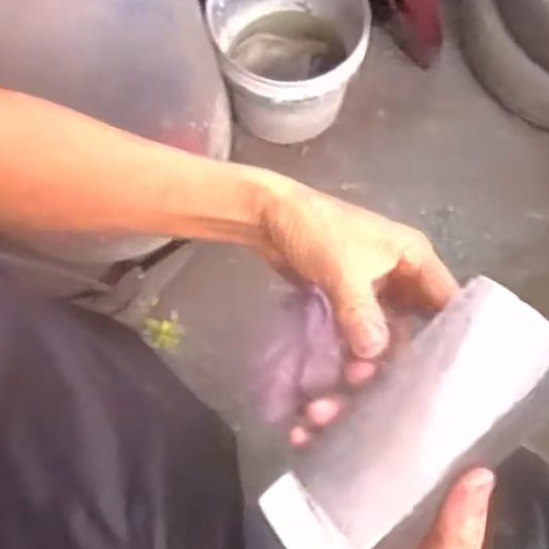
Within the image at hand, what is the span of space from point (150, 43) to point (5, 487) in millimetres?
668

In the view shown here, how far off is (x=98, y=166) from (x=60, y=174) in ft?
0.08

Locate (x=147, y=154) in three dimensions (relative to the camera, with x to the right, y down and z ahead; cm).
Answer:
(-7.6, -7.6, 45.6)

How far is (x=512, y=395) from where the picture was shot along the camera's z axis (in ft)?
1.14

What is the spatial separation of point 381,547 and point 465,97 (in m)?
1.29

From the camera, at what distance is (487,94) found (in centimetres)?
146.3

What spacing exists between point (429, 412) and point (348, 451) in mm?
46

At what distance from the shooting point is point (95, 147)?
45.5cm

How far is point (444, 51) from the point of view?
150.6 centimetres

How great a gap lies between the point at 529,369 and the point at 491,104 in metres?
1.25

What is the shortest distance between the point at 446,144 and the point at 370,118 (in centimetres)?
17.4

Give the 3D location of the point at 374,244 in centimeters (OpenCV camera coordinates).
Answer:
(6.0, -1.9, 42.6)

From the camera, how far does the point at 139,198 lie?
1.516 feet

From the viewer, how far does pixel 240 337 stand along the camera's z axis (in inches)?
58.73

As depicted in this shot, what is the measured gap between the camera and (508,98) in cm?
142.3

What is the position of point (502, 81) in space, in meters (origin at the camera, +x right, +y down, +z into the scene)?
(0.461, -0.391, 1.404)

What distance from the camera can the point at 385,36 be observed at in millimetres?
1484

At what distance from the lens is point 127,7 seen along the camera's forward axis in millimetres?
796
